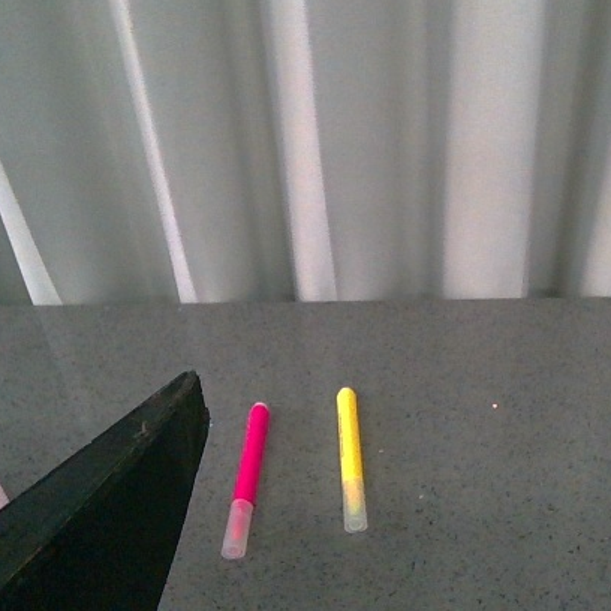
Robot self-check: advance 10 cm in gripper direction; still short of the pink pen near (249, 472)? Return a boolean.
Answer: true
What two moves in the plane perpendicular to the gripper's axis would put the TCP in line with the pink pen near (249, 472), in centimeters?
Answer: left: 11.3 cm, down: 28.3 cm
